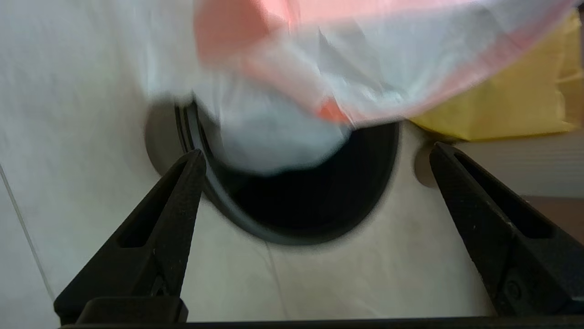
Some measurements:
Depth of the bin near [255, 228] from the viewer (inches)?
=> Approx. 8.6 inches
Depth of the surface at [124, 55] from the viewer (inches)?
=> Approx. 16.1 inches
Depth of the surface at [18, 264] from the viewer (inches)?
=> Approx. 13.4 inches
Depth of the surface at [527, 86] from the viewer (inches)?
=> Approx. 22.6 inches
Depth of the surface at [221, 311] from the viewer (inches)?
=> Approx. 19.4 inches
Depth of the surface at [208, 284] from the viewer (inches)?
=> Approx. 18.8 inches
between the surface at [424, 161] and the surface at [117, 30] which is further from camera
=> The surface at [424, 161]
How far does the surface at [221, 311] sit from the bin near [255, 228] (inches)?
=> Approx. 13.7 inches
